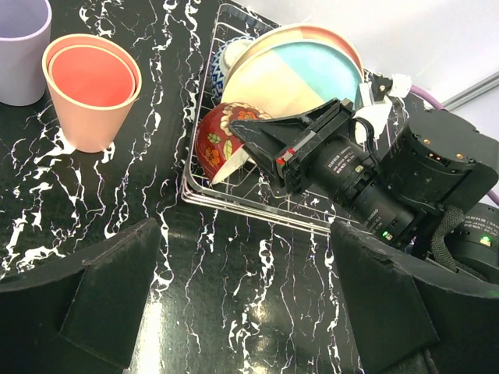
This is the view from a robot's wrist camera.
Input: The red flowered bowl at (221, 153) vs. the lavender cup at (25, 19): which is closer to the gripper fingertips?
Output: the red flowered bowl
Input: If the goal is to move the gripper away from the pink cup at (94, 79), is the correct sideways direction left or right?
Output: right
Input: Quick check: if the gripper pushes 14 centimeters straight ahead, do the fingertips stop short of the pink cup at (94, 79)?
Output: yes
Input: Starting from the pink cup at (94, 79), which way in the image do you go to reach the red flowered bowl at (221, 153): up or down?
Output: down
